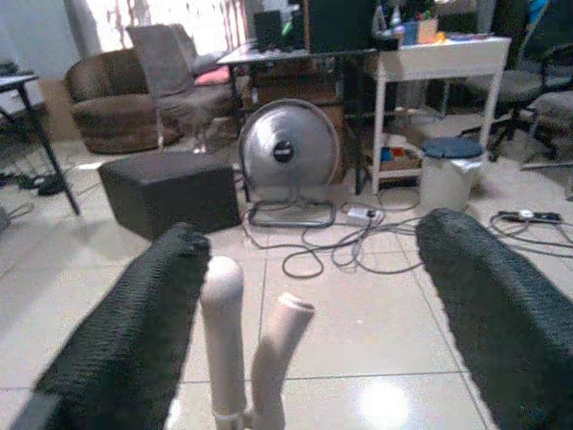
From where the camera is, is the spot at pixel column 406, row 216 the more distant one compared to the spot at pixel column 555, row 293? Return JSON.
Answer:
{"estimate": true}
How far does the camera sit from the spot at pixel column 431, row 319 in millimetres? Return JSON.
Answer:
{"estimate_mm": 1058}
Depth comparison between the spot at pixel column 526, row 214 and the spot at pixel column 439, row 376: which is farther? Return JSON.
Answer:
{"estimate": "spot at pixel column 526, row 214"}
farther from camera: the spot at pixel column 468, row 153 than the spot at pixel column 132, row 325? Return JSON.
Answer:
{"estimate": true}
